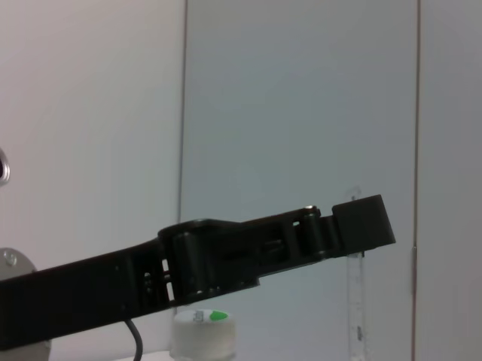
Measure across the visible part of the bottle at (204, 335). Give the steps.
Physical size: about 3.1 cm
Endpoints: (172, 335), (234, 335)
Apparent size = 234 - 172 = 62 px
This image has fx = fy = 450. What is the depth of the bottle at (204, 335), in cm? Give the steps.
Depth = focal length * physical size / apparent size = 450 * 3.1 / 62 = 22.5 cm
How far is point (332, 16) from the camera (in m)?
0.57
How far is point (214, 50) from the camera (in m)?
0.74
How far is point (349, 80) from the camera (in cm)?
54.7
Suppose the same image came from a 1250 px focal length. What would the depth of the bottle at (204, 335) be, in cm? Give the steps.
Depth = focal length * physical size / apparent size = 1250 * 3.1 / 62 = 62.5 cm
